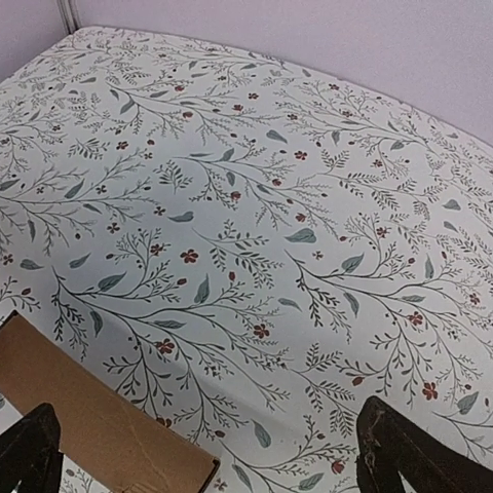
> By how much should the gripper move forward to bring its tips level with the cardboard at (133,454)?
Around 4.9 centimeters
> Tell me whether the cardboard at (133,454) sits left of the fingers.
Yep
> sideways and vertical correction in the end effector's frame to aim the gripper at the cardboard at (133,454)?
Left by 4.3 centimeters and down by 10.1 centimeters
